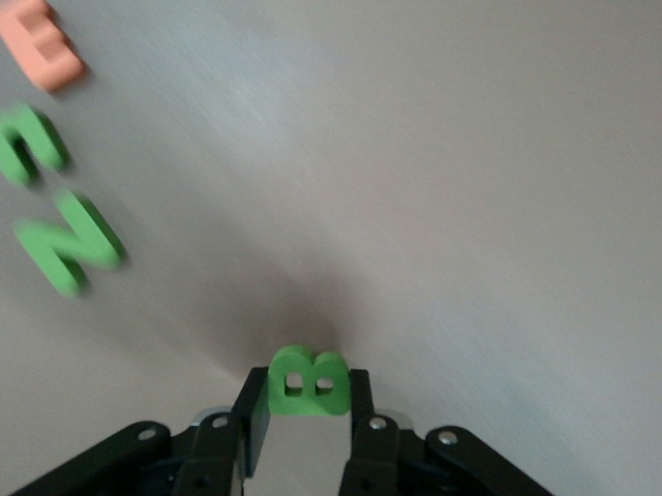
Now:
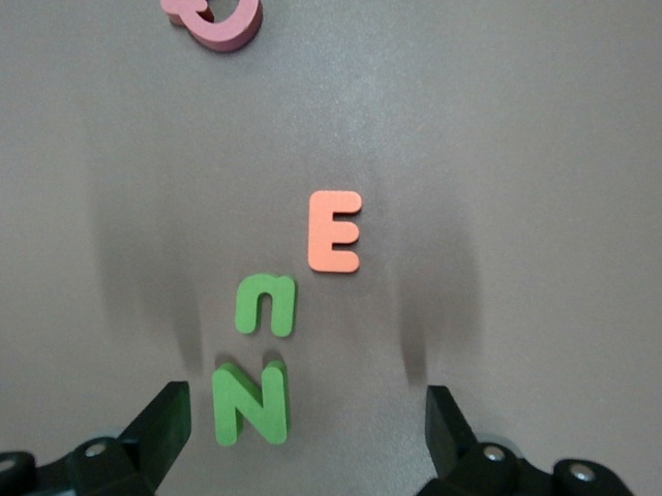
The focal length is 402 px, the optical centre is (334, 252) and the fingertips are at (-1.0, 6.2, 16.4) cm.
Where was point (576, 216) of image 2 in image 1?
out of view
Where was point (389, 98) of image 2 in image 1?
out of view
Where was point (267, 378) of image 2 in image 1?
[70, 215]
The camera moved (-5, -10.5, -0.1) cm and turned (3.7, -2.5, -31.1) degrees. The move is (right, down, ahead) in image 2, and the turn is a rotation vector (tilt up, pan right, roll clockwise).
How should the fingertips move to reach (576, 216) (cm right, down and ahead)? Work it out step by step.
In image 1: out of view, so can't triangulate
Depth by eye ≈ 16.0 cm
Right of the camera = (x − centre x) × depth ÷ focal length = (576 − 334) × 16.0 ÷ 402 = 9.6 cm
Down from the camera = (y − centre y) × depth ÷ focal length = (216 − 252) × 16.0 ÷ 402 = -1.4 cm
Offset = (right, down, depth) − fingertips = (9.6, -1.4, 16.0) − (-1.0, 6.2, 16.4) = (10.6, -7.6, -0.4) cm
Between the fingers? no
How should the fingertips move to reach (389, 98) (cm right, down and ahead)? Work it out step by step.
In image 1: out of view, so can't triangulate
Depth by eye ≈ 16.2 cm
Right of the camera = (x − centre x) × depth ÷ focal length = (389 − 334) × 16.2 ÷ 402 = 2.2 cm
Down from the camera = (y − centre y) × depth ÷ focal length = (98 − 252) × 16.2 ÷ 402 = -6.2 cm
Offset = (right, down, depth) − fingertips = (2.2, -6.2, 16.2) − (-1.0, 6.2, 16.4) = (3.2, -12.4, -0.2) cm
Between the fingers? no
